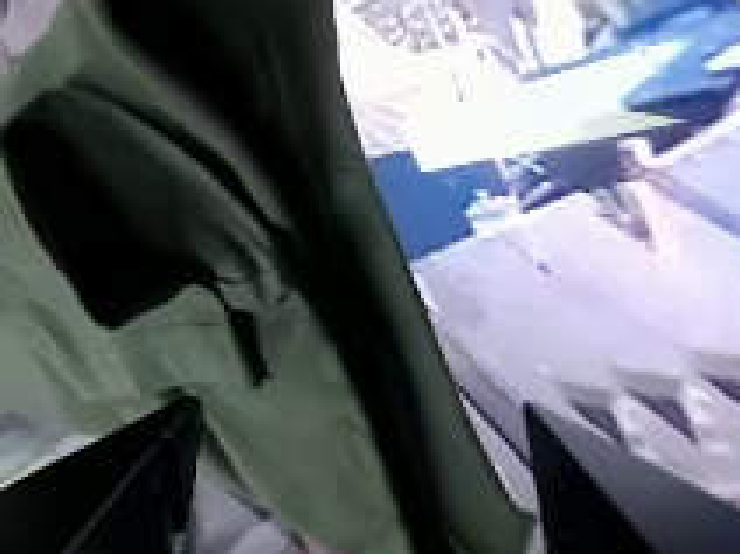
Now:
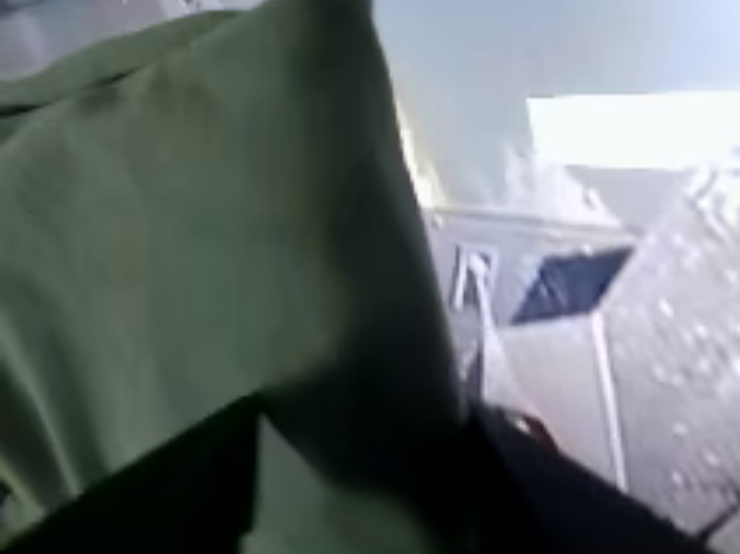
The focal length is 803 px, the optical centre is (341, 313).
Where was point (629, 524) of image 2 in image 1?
on the gripper
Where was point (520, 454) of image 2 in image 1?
on the gripper
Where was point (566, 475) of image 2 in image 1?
on the gripper
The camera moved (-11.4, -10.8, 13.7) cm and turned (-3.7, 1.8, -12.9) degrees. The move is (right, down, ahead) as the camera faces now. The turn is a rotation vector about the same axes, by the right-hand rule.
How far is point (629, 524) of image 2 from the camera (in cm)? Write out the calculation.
Same point in image 1: it moves with the camera, so can't triangulate
Estimated depth ~ 10.2 cm
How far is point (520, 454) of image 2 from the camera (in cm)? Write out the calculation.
Same point in image 1: it moves with the camera, so can't triangulate
Estimated depth ~ 12.7 cm
